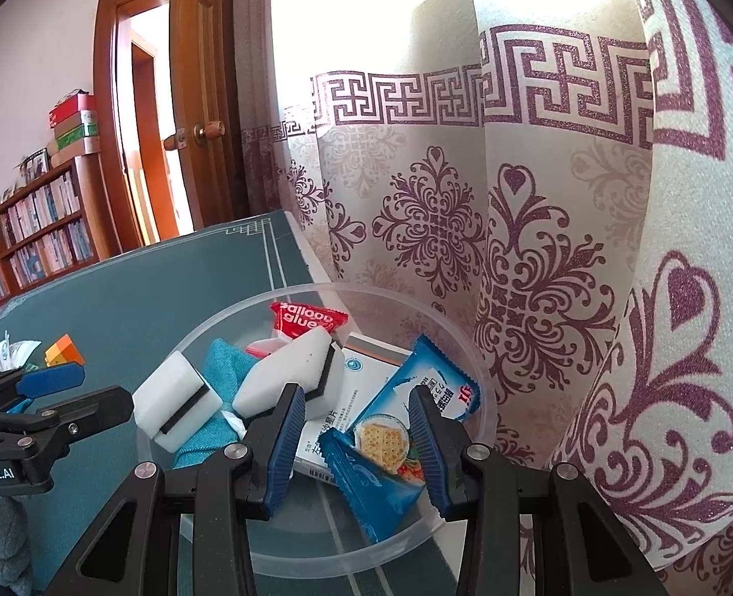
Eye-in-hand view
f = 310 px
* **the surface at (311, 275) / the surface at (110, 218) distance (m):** 1.528
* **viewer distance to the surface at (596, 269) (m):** 0.119
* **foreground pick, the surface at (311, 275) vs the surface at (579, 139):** surface at (579, 139)
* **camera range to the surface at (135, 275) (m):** 0.402
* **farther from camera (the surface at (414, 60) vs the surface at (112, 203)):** surface at (112, 203)
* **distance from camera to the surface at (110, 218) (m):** 1.159
